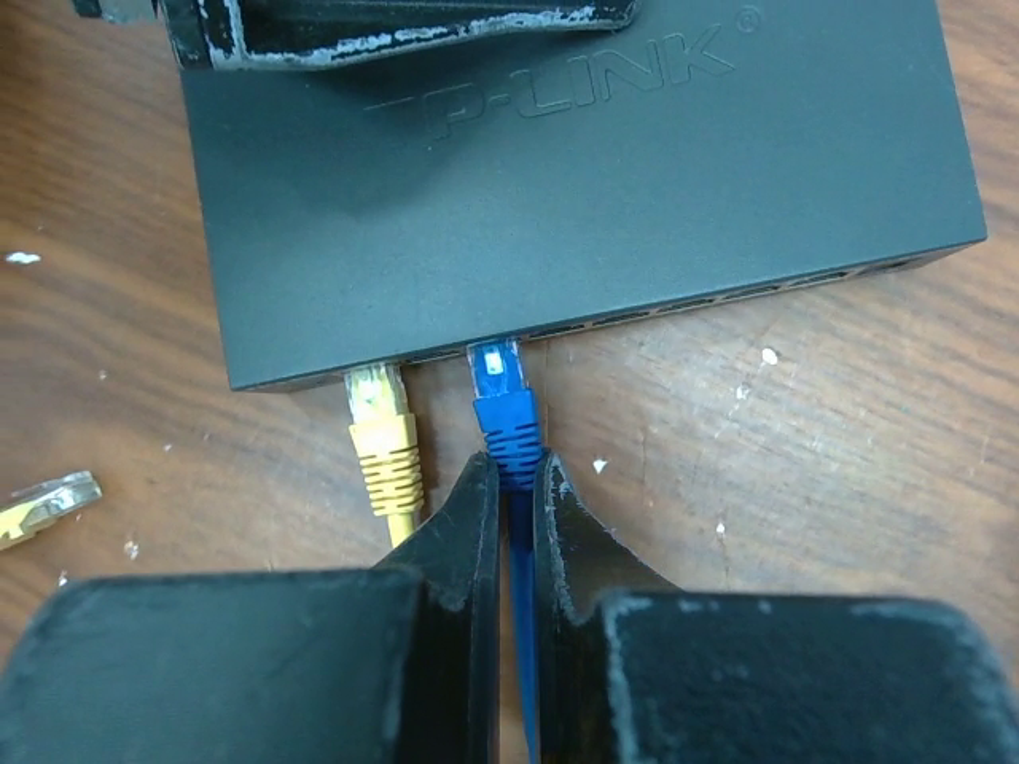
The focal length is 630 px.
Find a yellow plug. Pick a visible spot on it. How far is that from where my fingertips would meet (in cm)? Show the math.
Where the fingertips would meet: at (516, 467), depth ≈ 14.9 cm
Yellow plug: at (384, 430), depth ≈ 14.1 cm
Ahead = object depth - fingertip depth = 14.1 - 14.9 = -0.8 cm
Right of the fingertips ≈ -3.0 cm
Down from the fingertips ≈ -0.9 cm
Straight-line distance = √(ahead² + right² + down²) = √((-0.8)² + (-3.0)² + (-0.9)²) = 3.2 cm
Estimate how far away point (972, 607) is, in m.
0.142
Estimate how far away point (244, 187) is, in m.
0.134
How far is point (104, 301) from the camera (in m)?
0.167
